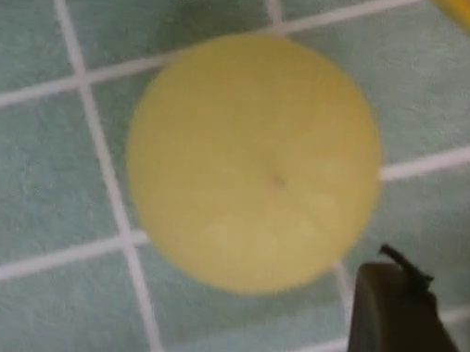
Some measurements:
(1) Tell me the width of the yellow bun near 253,138 in the real world. Use centimeters. Leave out the unit.
Solution: 5.5
(2) For this image, determine the depth of the yellow bun near 253,138. Use centimeters. Leave out the unit.
Solution: 17.2
